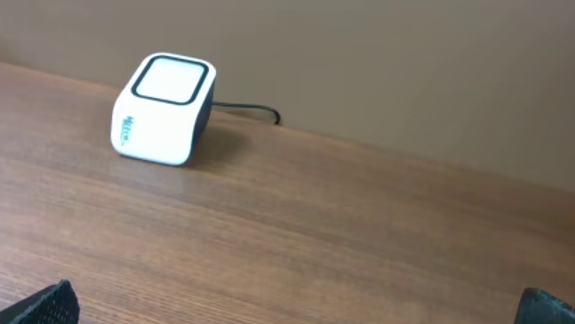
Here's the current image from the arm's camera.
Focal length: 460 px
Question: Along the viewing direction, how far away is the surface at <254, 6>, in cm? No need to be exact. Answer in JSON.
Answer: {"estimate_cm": 58}

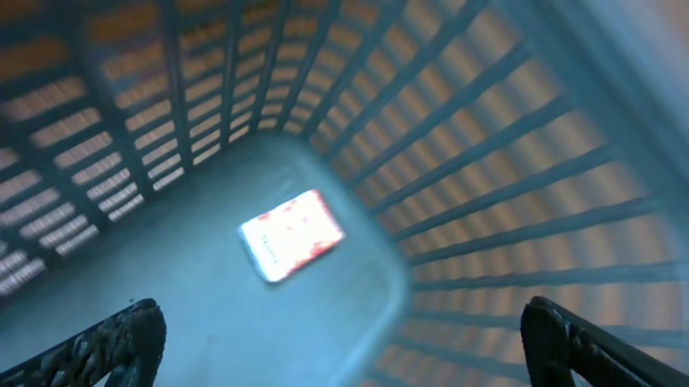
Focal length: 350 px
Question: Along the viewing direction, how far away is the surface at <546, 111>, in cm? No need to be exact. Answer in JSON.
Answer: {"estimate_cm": 18}

